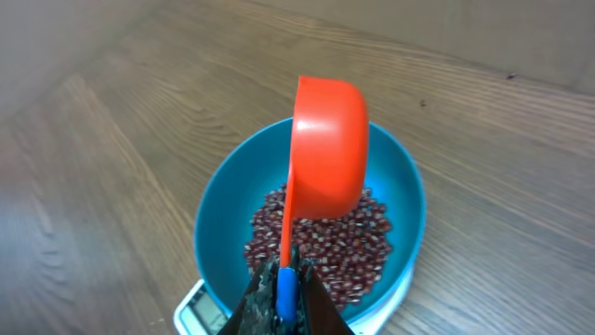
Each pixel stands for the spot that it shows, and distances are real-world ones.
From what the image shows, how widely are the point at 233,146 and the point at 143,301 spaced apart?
0.699 ft

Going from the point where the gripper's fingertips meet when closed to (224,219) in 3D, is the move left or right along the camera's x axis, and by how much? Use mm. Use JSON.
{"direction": "left", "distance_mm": 60}

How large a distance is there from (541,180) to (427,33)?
226 mm

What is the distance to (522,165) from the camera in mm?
282

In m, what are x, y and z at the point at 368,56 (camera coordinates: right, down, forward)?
(0.107, -0.160, 0.437)

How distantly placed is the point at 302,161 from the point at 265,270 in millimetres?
38

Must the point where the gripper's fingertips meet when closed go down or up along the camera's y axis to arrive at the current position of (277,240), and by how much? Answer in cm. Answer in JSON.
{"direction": "down", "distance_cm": 2.7}

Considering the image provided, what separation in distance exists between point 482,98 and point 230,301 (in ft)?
1.091

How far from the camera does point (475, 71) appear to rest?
14.19 inches

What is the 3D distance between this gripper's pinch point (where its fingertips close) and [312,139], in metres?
0.045

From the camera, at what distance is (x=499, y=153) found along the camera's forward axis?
11.60 inches

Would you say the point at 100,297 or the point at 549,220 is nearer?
the point at 549,220

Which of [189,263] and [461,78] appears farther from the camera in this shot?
[461,78]

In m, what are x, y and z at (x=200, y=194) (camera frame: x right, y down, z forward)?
(-0.121, 0.037, 0.386)

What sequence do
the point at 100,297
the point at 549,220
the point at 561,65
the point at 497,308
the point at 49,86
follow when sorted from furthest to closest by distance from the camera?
the point at 49,86 → the point at 100,297 → the point at 561,65 → the point at 549,220 → the point at 497,308

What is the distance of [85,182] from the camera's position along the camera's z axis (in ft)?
1.569

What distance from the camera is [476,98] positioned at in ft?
1.111

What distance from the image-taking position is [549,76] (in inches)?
12.40

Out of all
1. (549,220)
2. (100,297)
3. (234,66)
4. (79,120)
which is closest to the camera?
(549,220)

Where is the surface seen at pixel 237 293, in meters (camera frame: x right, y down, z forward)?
(-0.041, 0.091, 0.214)

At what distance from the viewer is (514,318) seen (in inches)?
8.70

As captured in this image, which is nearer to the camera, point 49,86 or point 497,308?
point 497,308

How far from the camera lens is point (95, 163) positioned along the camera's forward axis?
0.500 metres

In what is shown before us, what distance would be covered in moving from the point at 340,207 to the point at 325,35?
454 millimetres

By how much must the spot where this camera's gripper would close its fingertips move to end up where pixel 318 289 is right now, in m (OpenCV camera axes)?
(0.006, -0.006, -0.024)

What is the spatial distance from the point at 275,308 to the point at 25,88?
35.96 inches

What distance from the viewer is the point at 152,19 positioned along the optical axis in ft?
2.582
